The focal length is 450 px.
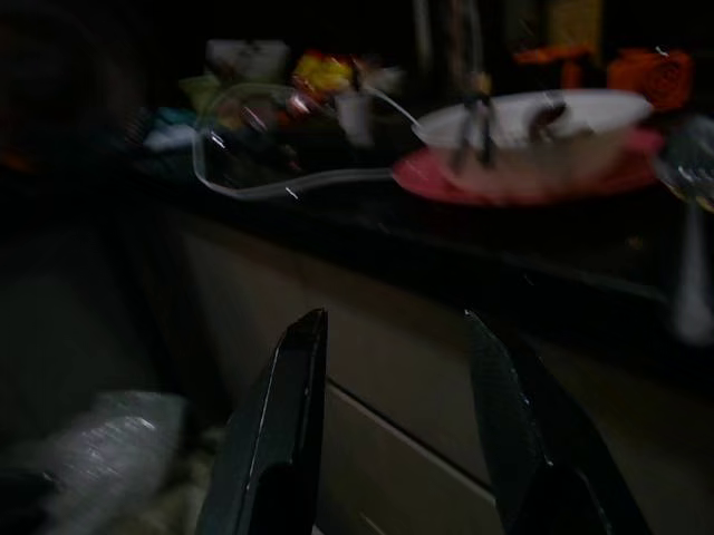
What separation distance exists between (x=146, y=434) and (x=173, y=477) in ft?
0.295

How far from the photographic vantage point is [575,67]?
55.2 centimetres

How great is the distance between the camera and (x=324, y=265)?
18.65 inches

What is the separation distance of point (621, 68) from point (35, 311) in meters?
0.998

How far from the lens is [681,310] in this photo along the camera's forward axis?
0.631 ft

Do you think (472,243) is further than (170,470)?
No

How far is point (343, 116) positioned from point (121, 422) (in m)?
0.677

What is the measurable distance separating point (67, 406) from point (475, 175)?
0.934 m

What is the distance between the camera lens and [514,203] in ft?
0.988

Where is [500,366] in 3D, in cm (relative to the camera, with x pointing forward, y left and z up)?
(8.8, -2.8, -2.1)

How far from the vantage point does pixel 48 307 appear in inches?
32.86

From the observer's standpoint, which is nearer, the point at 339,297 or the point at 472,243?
the point at 472,243

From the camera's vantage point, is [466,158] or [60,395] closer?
[466,158]

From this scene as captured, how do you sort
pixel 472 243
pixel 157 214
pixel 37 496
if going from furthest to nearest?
pixel 157 214 > pixel 37 496 > pixel 472 243

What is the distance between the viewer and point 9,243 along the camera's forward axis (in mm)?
794

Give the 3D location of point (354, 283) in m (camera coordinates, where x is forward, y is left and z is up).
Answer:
(0.441, 0.003, -0.025)

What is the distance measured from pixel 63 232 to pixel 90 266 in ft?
0.258

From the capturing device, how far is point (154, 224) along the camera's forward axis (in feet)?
2.978

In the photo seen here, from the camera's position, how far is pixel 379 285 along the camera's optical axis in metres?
0.407

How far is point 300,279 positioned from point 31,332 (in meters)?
0.621

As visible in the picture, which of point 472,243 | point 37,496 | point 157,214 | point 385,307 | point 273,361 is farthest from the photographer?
point 157,214

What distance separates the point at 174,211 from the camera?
826 mm

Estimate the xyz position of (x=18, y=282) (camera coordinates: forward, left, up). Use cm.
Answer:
(80.6, 60.8, -4.6)
